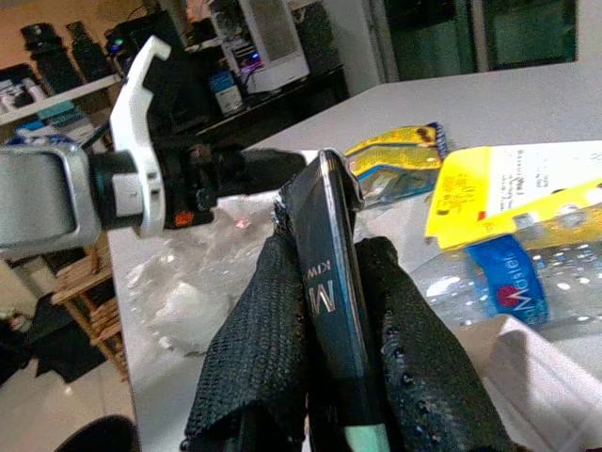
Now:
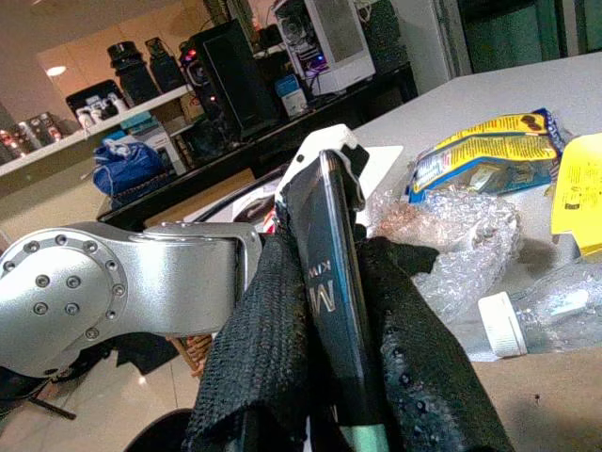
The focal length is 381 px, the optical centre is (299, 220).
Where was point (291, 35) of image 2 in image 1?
[225, 30]
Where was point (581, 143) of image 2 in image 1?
[457, 156]
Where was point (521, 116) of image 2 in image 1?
[416, 128]
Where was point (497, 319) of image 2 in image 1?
hidden
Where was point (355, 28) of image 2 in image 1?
[289, 29]
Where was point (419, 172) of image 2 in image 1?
hidden
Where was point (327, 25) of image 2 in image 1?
[261, 24]
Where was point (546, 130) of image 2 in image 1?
[435, 142]
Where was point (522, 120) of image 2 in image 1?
[416, 132]
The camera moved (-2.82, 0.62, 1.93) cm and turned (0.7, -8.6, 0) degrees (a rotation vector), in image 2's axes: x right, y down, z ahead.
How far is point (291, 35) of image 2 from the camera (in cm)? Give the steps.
In image 1: (225, 30)
Lens distortion: small
With the camera's turn undone = (225, 30) rotated by (-0.7, 8.6, 0) degrees = (283, 39)
Shift in x = 283 - 291 = -8 px, too small to triangulate
Depth ≈ 143.5 cm
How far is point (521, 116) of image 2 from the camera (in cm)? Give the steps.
In image 1: (416, 128)
Lens distortion: small
With the camera's turn undone = (416, 128) rotated by (-0.7, 8.6, 0) degrees = (482, 128)
Shift in x = 482 - 521 = -39 px
Pixels from centre = 482 - 299 = 183 px
Depth = (focal length · move right - pixels from centre · move ahead) / shift = (381 · (-2.82) - 183 · 1.93) / (-39) = (-1074.42 - 353.19) / (-39) = -1427.61 / (-39) = 36.6 cm
